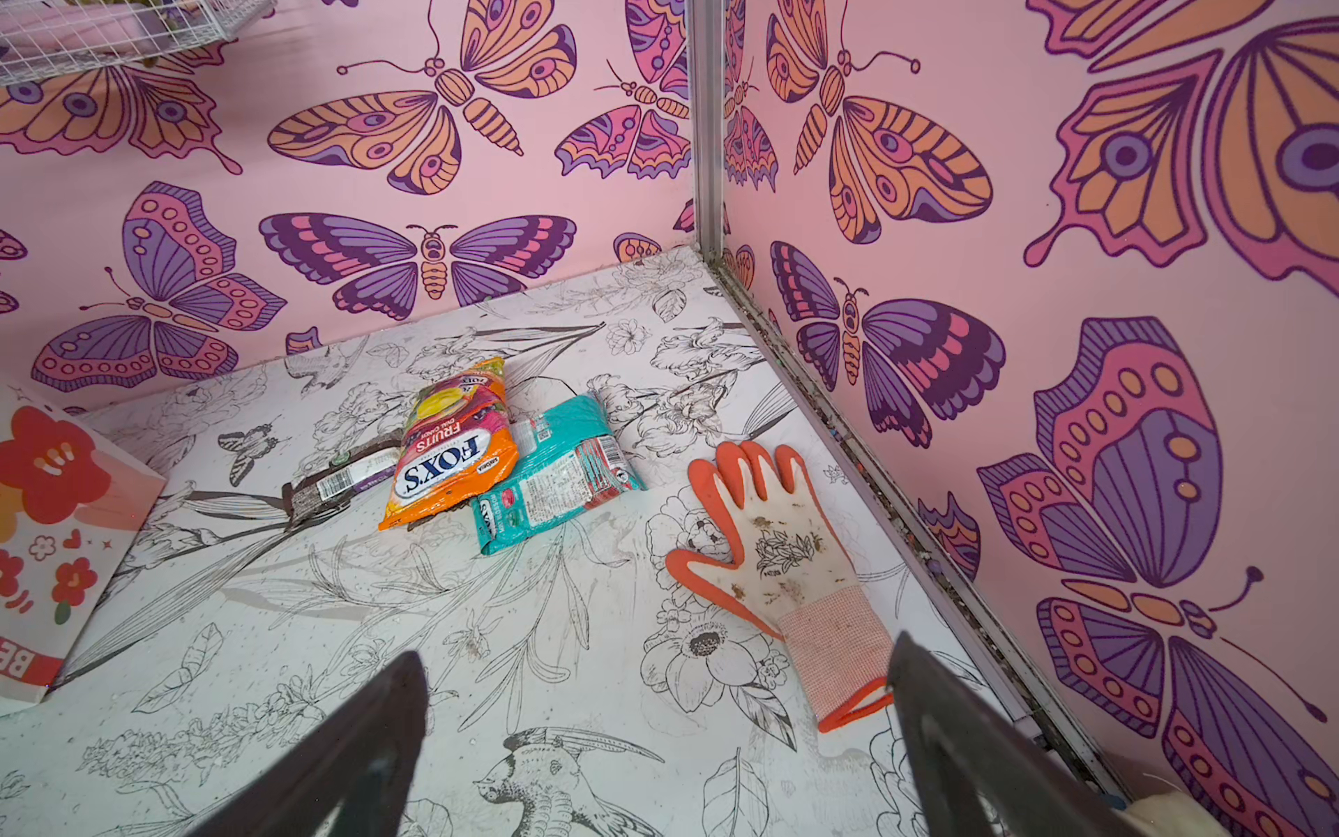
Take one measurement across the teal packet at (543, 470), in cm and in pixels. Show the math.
Physical size ≈ 13.9 cm
Edge pixels: (473, 500), (616, 440)
Size in pixels = √((616 - 473)² + (500 - 440)²) = 155 px
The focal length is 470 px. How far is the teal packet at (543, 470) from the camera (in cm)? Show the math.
Depth = focal length · physical size / size in pixels = 470 · 13.9 / 155 = 42.1 cm
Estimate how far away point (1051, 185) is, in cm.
25.2
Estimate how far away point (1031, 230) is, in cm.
26.9
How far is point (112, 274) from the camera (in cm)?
55.6
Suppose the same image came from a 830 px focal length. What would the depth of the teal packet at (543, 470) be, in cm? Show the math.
Depth = focal length · physical size / size in pixels = 830 · 13.9 / 155 = 74.4 cm
